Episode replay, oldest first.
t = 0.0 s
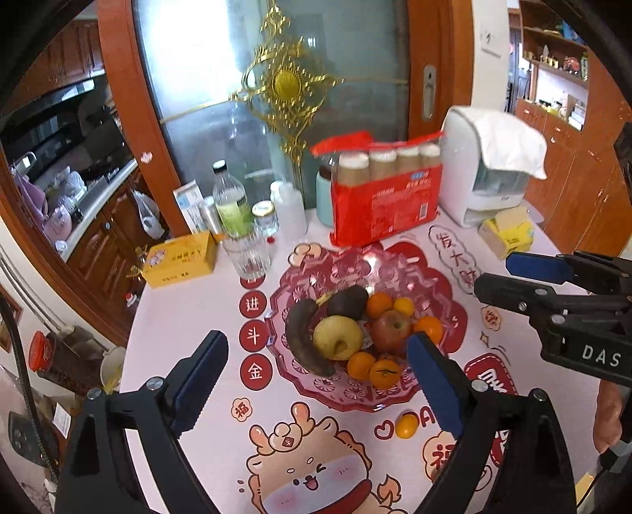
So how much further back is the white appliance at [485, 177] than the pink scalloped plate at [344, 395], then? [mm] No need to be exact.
138

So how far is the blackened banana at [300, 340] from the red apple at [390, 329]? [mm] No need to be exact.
126

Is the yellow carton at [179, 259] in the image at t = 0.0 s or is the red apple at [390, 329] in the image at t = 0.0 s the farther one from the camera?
yellow carton

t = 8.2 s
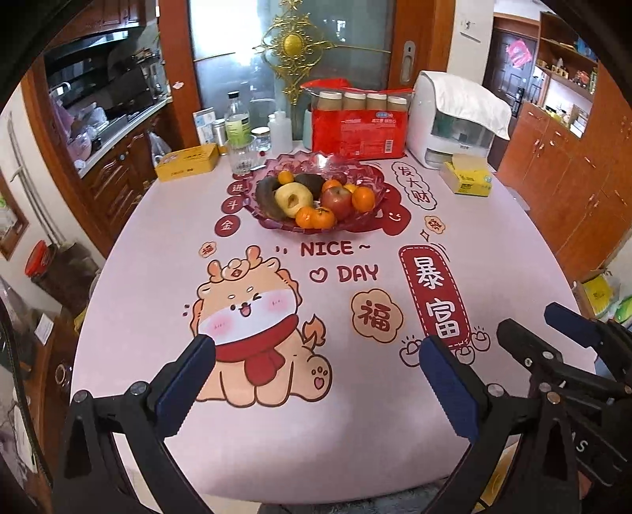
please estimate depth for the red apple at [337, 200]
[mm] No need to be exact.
418

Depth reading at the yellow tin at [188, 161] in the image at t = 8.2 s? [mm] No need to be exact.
561

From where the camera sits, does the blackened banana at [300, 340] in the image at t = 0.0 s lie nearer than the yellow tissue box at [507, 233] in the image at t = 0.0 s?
yep

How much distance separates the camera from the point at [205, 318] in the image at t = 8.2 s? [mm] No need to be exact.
342

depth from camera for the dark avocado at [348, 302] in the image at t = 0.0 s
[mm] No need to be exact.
370

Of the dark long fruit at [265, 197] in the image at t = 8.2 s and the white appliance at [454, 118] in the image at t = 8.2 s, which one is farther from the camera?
white appliance

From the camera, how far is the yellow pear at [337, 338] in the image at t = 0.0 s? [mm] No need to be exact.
321

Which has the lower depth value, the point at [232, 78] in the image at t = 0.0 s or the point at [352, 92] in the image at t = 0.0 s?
point at [232, 78] in the image at t = 0.0 s

